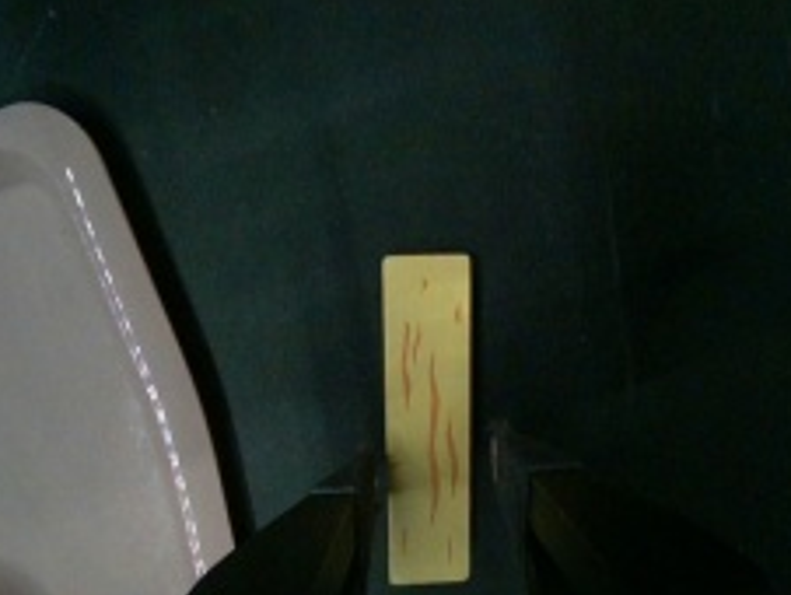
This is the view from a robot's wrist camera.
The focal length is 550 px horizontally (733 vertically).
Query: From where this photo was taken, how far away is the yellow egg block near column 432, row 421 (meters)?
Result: 0.171 m
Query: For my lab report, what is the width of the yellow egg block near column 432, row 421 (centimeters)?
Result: 2.6 cm
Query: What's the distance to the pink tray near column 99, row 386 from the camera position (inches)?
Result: 6.8 in
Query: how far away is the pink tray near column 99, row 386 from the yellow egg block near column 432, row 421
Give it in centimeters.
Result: 10.6 cm
